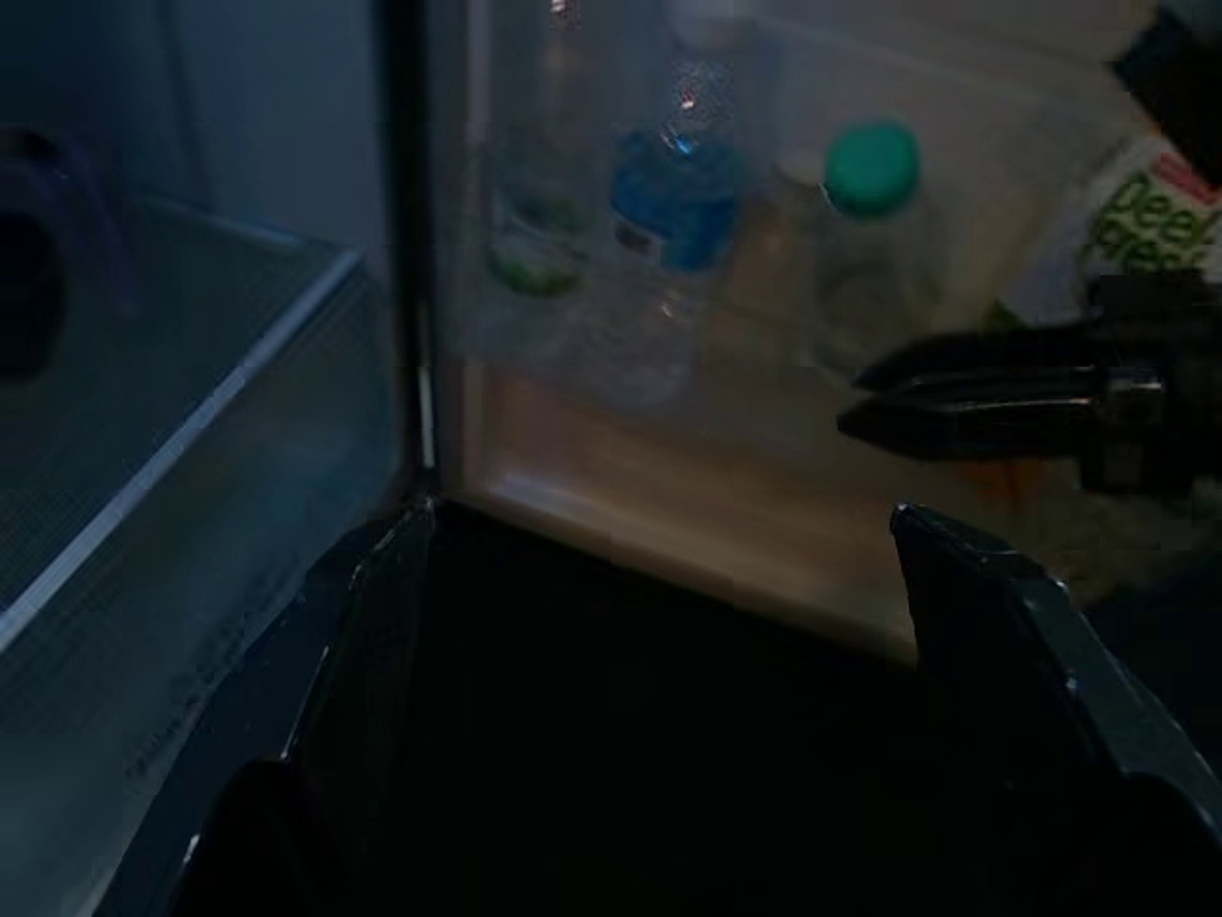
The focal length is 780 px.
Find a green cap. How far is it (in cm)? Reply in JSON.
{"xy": [871, 176], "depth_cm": 26.3}
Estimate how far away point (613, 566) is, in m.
0.700
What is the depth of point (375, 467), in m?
0.634
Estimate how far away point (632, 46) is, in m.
0.319
